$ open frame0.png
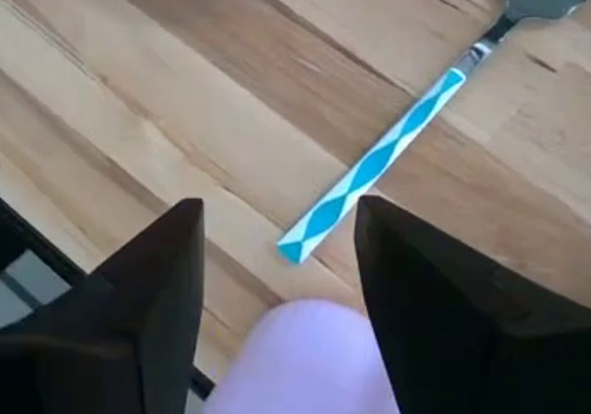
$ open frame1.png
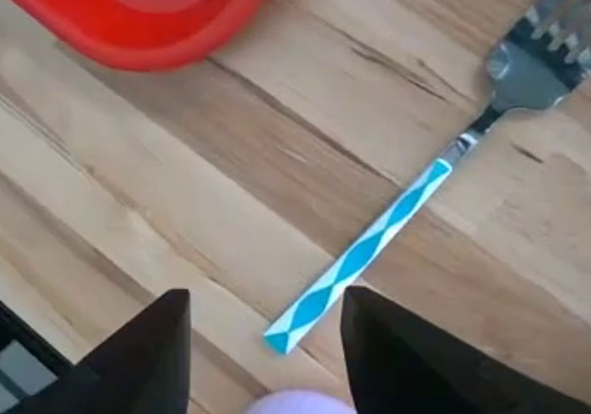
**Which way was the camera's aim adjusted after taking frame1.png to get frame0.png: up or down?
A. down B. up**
A

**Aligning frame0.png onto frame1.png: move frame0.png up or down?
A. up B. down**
B

